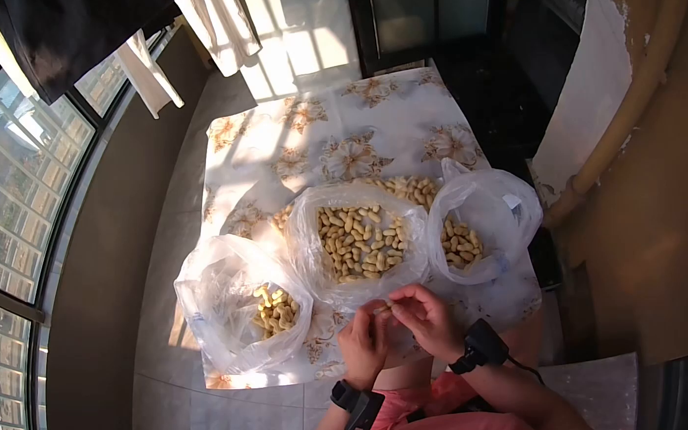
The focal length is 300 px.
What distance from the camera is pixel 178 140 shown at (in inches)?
56.35

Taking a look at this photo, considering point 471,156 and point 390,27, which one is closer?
point 471,156

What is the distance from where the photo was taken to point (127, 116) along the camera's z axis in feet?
3.45

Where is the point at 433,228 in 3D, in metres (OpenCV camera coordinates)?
(0.132, 0.021, 0.433)

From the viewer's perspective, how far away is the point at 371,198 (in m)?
0.43

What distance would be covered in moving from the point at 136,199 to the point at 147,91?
18.83 inches

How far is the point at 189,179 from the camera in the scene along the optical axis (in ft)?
4.40

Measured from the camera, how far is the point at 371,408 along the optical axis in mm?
333

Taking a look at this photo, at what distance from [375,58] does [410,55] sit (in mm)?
221

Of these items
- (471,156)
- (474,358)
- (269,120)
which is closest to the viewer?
(474,358)

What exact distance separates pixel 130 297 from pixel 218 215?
0.82 meters

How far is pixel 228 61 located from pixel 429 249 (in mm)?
1001

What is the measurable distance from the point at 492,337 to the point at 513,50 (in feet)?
5.53

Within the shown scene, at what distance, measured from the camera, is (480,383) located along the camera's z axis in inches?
13.80

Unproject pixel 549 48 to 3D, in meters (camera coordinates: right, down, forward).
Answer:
(1.703, -1.268, 1.729)

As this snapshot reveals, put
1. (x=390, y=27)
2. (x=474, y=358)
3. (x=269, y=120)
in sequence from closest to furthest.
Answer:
(x=474, y=358) → (x=269, y=120) → (x=390, y=27)

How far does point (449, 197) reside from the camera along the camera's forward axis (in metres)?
0.43

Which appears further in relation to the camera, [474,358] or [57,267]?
[57,267]

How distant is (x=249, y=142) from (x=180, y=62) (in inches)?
49.39

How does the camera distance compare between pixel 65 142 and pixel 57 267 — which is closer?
pixel 57 267

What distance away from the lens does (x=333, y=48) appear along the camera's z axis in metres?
1.11

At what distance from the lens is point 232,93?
1552mm

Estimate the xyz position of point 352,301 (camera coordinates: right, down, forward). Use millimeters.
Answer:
(14, 124, 423)
